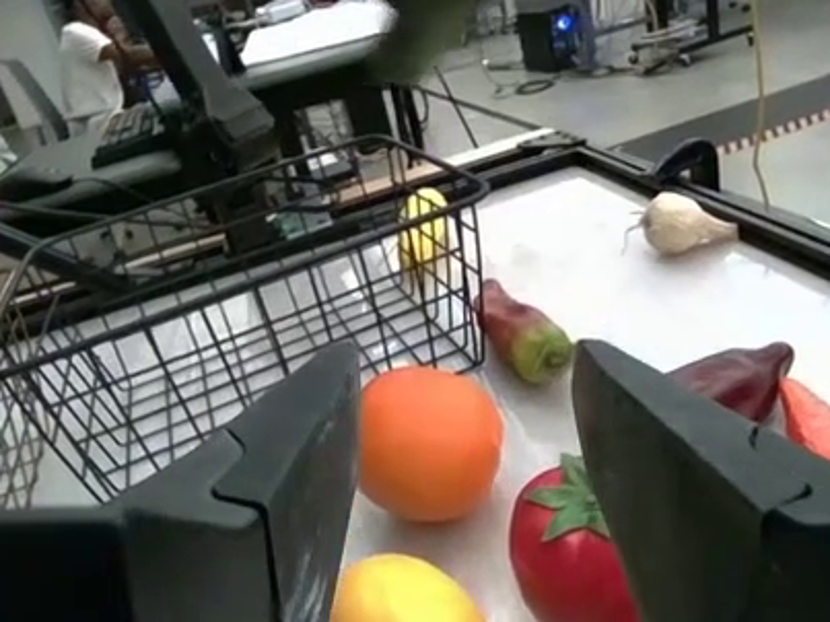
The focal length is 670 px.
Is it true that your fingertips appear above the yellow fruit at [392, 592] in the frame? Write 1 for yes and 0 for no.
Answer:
1
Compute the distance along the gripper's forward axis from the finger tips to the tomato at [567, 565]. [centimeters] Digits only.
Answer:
8.2
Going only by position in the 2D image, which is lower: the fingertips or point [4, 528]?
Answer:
point [4, 528]
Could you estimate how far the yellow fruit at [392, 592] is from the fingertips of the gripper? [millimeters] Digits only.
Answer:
165
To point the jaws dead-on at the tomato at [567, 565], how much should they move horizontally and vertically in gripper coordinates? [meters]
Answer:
0.046 to the right, then 0.123 down
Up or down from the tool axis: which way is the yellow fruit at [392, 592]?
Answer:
down
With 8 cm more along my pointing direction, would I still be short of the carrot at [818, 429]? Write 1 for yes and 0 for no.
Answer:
1
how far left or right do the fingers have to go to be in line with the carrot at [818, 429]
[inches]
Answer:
6.8 to the right
